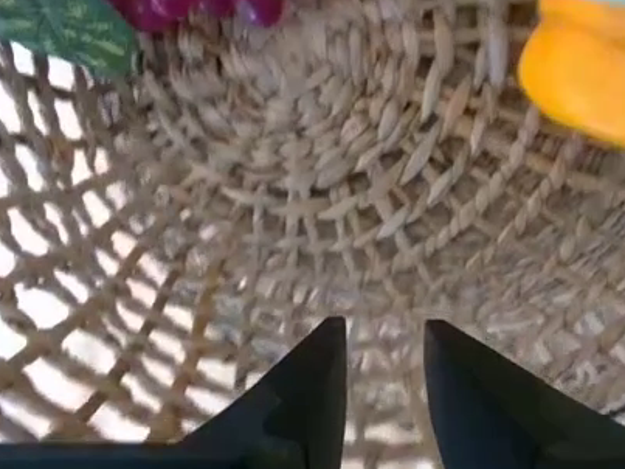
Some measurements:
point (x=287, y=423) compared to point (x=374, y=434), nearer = point (x=287, y=423)
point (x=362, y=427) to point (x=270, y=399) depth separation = 0.116 m
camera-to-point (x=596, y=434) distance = 0.057 m
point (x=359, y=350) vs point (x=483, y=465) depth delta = 0.116 m
